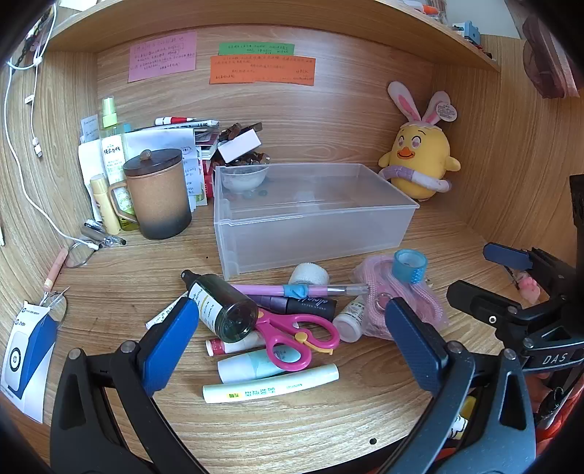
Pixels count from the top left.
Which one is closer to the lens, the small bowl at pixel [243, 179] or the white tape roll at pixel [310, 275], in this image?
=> Pretty sure it's the white tape roll.
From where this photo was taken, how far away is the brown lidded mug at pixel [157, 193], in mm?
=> That's 247 mm.
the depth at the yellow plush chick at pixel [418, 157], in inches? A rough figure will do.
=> It's roughly 15 in from the lens.
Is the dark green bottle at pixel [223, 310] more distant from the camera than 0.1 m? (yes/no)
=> yes
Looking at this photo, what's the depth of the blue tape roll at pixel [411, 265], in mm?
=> Depth: 214 mm.
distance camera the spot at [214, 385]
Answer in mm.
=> The camera is 135 mm from the spot at [214, 385].
